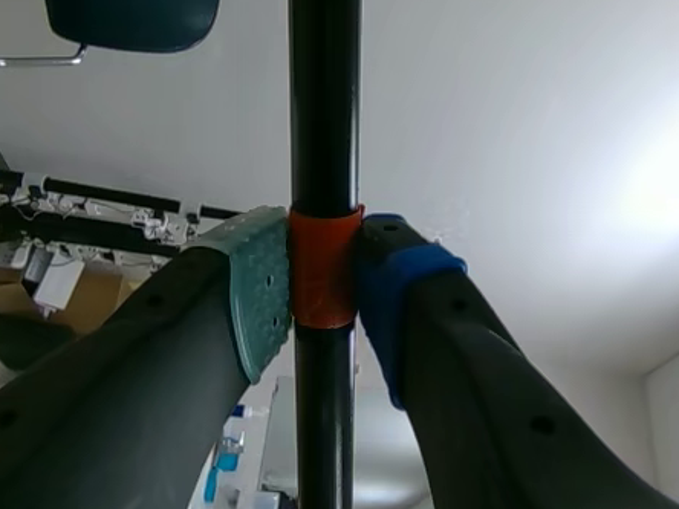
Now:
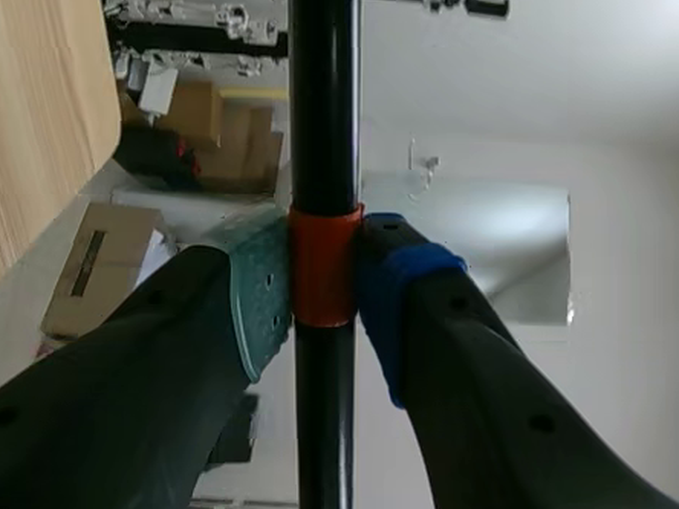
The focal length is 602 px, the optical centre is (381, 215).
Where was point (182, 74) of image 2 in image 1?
[89, 267]
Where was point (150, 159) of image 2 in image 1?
[36, 357]
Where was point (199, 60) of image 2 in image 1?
[110, 255]
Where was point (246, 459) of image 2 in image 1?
out of view
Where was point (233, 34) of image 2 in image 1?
[150, 235]
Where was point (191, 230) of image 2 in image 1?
hidden
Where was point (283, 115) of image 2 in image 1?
hidden
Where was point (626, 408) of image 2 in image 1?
out of view
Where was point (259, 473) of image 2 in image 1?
out of view
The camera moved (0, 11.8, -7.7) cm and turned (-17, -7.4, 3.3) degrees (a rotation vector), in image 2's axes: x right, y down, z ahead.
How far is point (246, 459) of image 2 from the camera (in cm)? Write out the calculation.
Same point in image 1: out of view, so can't triangulate
Depth by eye ≈ 206.4 cm
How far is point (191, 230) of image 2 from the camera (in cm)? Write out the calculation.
Same point in image 1: hidden, so can't triangulate
Depth by eye ≈ 224.0 cm
